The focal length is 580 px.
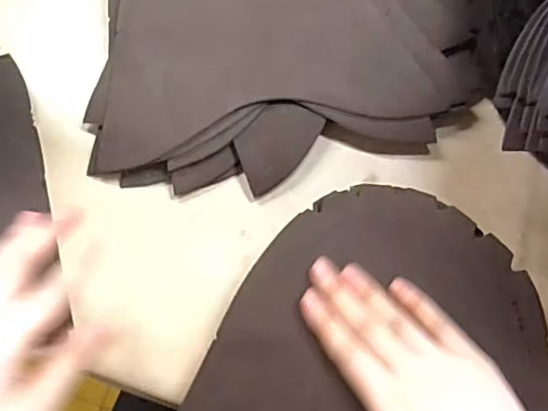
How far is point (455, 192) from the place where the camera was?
435 millimetres

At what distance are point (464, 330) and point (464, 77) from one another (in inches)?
7.42

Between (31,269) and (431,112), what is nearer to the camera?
(31,269)

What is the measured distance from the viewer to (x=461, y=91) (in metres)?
0.434

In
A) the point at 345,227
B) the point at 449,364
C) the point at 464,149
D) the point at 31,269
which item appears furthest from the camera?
the point at 464,149

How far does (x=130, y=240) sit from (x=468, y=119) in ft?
0.892

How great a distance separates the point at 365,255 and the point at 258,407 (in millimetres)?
115

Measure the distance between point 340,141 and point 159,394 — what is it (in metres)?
0.217

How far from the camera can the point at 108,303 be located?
391 mm

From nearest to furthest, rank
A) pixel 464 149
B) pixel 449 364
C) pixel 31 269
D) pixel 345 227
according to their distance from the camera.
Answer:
pixel 31 269 → pixel 449 364 → pixel 345 227 → pixel 464 149

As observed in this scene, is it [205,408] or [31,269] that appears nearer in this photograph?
[31,269]

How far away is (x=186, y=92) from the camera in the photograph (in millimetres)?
424

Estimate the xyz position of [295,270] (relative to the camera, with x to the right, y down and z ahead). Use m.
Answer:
(0.014, 0.041, 0.388)

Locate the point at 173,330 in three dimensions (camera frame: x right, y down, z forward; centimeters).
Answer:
(-6.7, 8.2, 39.7)

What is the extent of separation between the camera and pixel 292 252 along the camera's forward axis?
39.0 centimetres

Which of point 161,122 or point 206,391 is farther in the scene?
point 161,122

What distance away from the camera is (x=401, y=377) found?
0.357 m

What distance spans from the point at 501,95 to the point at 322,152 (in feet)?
0.449

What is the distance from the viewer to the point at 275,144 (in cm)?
42.2

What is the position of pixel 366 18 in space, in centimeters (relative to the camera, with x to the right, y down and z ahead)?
(7.4, -15.1, 45.2)

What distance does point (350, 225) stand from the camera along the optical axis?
0.398 metres

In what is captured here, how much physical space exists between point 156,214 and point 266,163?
0.087 metres

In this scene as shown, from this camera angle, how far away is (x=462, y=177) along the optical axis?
44.0cm
